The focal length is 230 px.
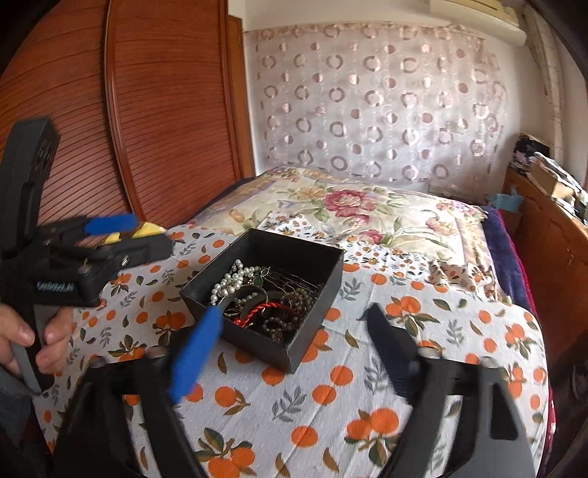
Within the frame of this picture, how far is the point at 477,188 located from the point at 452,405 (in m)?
2.07

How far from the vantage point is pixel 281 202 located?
107.8 cm

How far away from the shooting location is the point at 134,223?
19.4 cm

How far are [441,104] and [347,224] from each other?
146.3 cm

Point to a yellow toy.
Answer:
[149, 230]

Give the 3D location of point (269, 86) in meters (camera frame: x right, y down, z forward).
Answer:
(-0.223, -1.540, 1.752)

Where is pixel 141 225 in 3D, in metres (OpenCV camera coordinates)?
(-0.448, -0.067, 0.561)

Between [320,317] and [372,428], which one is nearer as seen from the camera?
[372,428]

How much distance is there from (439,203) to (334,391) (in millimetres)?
1194

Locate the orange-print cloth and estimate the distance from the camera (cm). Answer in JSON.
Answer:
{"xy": [361, 392], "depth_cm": 16.3}

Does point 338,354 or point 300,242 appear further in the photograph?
point 300,242

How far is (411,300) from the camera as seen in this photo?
0.24 metres

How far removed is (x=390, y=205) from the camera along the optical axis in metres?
1.02

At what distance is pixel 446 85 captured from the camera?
1.12 m

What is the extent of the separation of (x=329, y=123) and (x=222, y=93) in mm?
1087

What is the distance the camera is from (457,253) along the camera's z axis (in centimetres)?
69.8

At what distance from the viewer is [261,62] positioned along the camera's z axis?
161.2 cm

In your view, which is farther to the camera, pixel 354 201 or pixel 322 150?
pixel 322 150

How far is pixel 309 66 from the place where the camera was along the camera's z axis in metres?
1.51

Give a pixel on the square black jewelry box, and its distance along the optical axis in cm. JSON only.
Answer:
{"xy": [312, 320], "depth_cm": 18.9}
